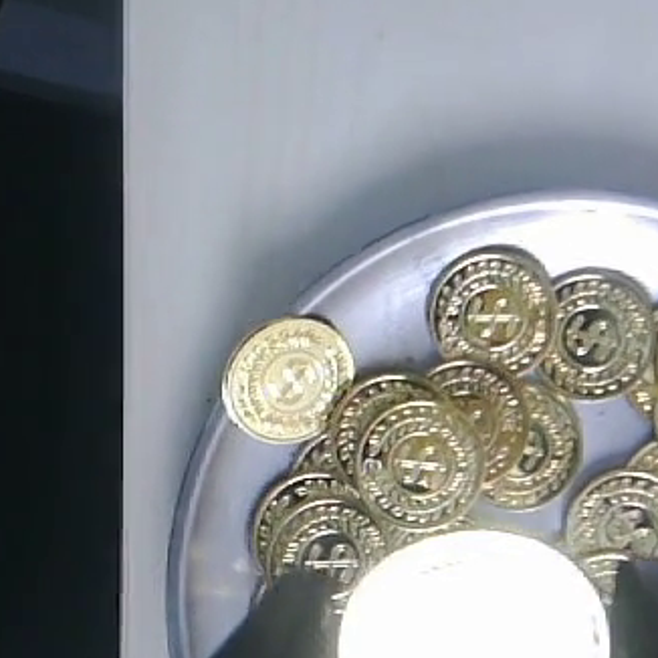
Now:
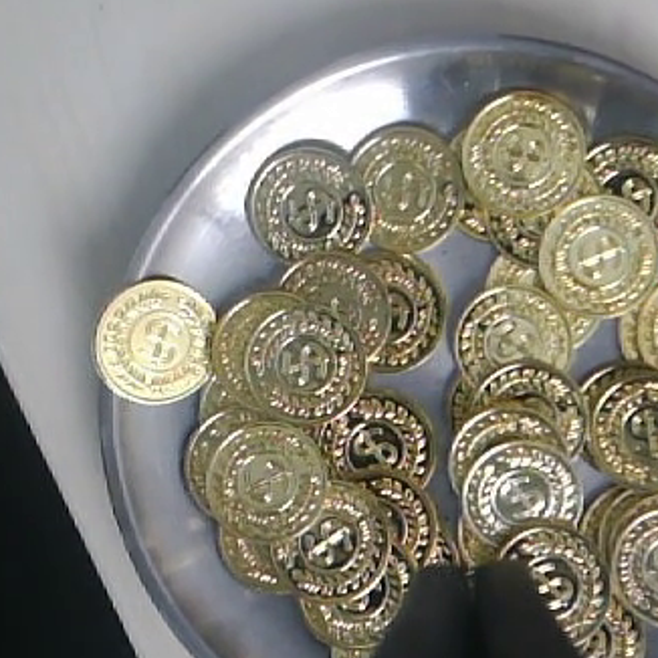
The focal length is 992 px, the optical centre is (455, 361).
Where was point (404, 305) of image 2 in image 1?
[540, 447]
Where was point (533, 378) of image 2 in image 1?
hidden
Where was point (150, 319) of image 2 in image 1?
[294, 357]
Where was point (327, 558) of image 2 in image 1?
out of view
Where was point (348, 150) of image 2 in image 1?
[552, 275]
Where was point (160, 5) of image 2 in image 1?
[436, 58]
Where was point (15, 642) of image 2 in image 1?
out of view
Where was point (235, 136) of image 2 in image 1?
[456, 217]
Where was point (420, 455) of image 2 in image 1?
hidden
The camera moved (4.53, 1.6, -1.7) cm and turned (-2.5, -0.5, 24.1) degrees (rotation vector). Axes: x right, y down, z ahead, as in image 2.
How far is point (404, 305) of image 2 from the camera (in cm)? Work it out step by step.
Match in image 1: (540, 447)
Lens distortion: small
Without the rotation = (540, 447) rotated by (2.5, 0.5, -24.1) degrees = (567, 361)
Shift in x = 567 - 404 = 163 px
Pixels from centre = 567 - 455 = 112 px
Depth = (focal length * move right - pixels from centre * move ahead) / shift = (992 * 4.53 - 112 * (-1.7)) / 163 = (4493.76 - (-190.4)) / 163 = 4684.16 / 163 = 28.7 cm
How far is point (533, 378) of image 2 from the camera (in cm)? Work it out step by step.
Match in image 1: hidden, so can't triangulate
Depth ≈ 28.4 cm
